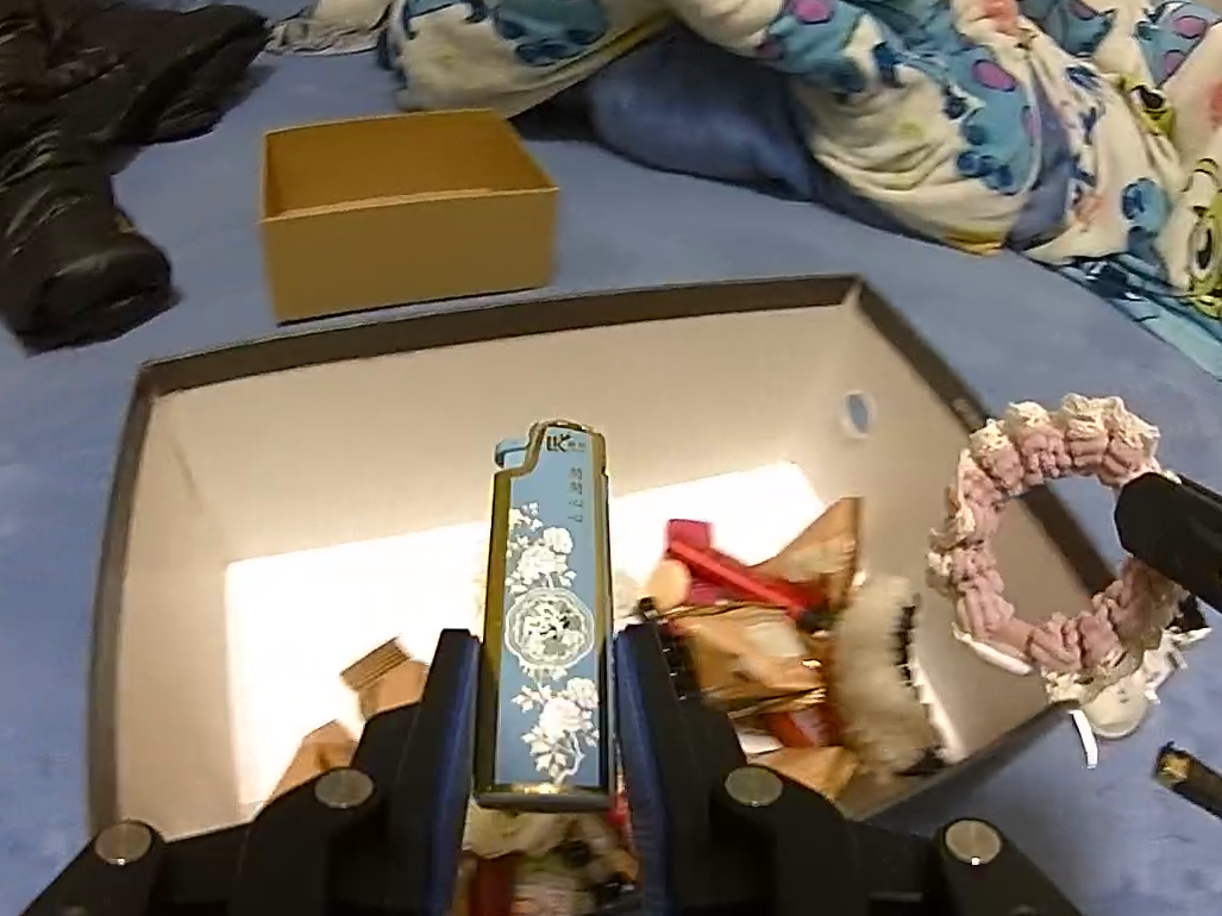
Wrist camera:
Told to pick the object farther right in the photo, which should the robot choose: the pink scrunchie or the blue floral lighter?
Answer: the pink scrunchie
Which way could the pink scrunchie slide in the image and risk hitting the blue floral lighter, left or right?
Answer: left
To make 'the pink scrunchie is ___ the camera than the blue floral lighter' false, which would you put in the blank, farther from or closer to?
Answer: closer to
